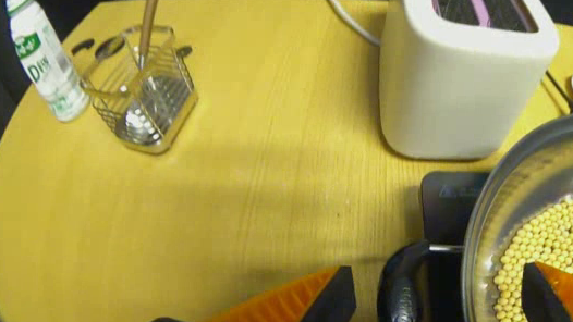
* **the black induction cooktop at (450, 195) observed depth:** 25.2 cm
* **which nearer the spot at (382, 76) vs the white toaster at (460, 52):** the white toaster at (460, 52)
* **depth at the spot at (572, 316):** 7.6 cm
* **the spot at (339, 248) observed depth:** 29.5 cm
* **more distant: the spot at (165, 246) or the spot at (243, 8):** the spot at (243, 8)
